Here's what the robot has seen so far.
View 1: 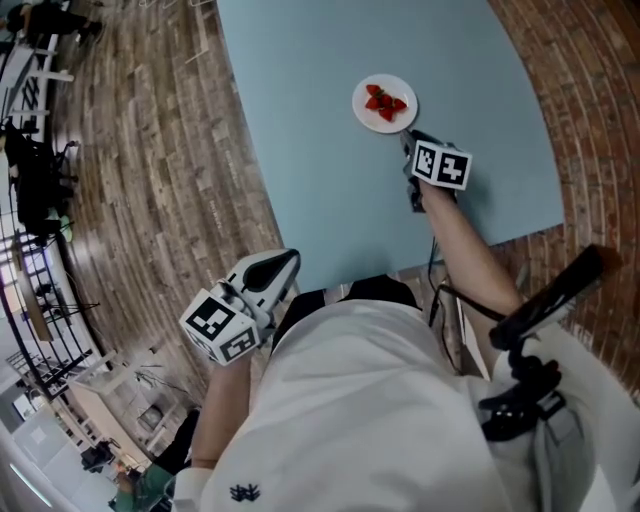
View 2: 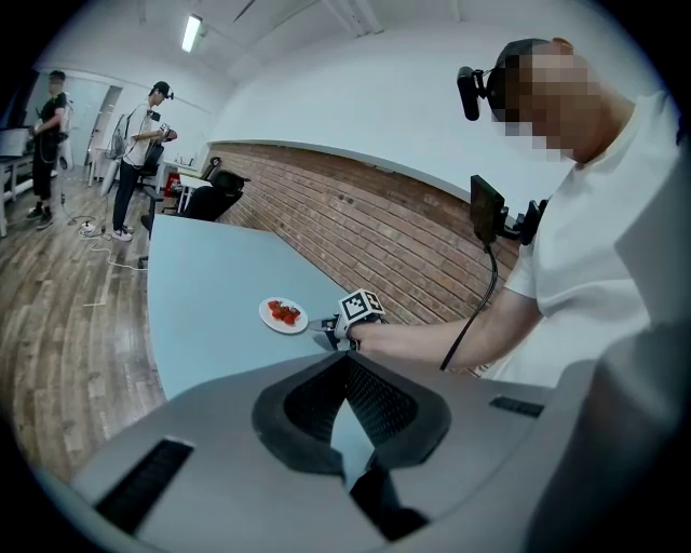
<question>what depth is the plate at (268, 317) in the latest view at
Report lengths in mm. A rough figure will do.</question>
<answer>426</answer>
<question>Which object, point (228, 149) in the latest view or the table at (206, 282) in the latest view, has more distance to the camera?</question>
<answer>point (228, 149) in the latest view</answer>
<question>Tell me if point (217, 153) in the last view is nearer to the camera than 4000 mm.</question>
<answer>yep</answer>
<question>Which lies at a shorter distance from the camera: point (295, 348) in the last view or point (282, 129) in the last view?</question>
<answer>point (295, 348) in the last view</answer>
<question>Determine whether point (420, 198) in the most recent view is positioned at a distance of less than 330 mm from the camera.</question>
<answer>nope</answer>
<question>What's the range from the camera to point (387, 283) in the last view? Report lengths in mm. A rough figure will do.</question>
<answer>776</answer>
